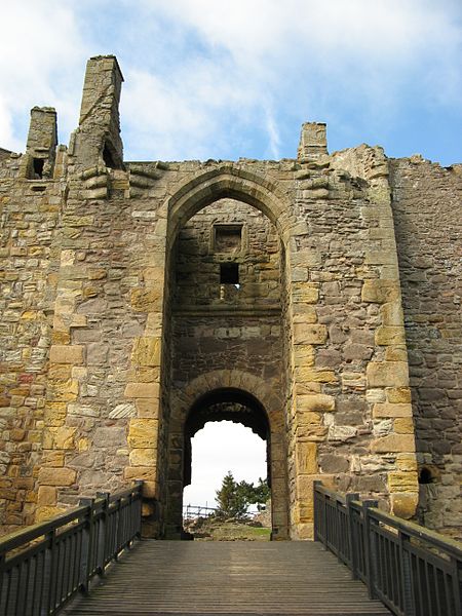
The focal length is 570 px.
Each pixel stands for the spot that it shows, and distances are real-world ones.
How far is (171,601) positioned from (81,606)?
0.60 meters

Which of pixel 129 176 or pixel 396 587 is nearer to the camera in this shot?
pixel 396 587

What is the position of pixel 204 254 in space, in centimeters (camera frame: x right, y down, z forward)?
(-48, -98, 1042)

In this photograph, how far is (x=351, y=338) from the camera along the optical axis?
741 centimetres

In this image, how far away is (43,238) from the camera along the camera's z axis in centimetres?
980

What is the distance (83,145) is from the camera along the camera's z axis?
8.91m

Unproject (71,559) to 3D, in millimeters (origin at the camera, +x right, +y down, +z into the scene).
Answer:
(-1029, 1618, 3697)

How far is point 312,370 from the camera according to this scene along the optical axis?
23.7 ft

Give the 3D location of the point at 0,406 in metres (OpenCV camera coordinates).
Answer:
(-3.53, 1.50, 8.79)

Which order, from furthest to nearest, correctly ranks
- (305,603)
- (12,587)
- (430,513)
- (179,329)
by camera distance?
1. (179,329)
2. (430,513)
3. (305,603)
4. (12,587)

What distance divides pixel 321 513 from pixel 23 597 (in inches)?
150

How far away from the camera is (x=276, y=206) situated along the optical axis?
8.29 m

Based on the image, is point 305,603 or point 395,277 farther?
point 395,277

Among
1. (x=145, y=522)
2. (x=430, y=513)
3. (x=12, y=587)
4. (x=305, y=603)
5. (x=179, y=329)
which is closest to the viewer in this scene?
(x=12, y=587)

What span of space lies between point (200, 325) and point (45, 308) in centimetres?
255

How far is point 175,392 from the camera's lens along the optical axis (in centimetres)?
930

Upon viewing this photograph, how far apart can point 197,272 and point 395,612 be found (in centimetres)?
738

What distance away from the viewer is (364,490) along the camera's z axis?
6680mm

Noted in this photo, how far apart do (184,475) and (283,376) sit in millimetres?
2729

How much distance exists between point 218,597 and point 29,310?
21.4 feet

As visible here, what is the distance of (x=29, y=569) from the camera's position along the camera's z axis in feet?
9.76

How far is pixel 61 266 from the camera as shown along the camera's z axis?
25.7 feet

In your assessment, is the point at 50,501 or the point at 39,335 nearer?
the point at 50,501
